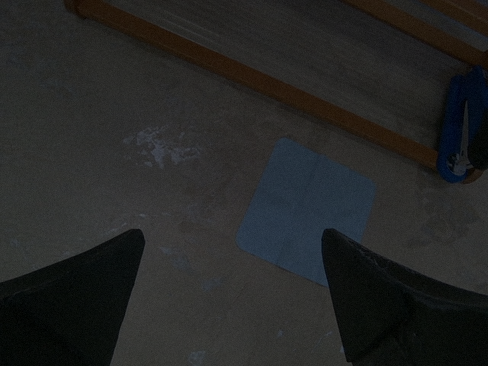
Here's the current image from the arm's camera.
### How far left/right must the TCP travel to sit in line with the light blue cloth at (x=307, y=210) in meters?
right by 0.08 meters

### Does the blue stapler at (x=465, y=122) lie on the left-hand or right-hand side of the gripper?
right

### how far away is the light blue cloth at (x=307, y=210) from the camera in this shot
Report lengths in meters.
roughly 0.33 meters

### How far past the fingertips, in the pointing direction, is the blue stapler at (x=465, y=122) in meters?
roughly 0.21 meters

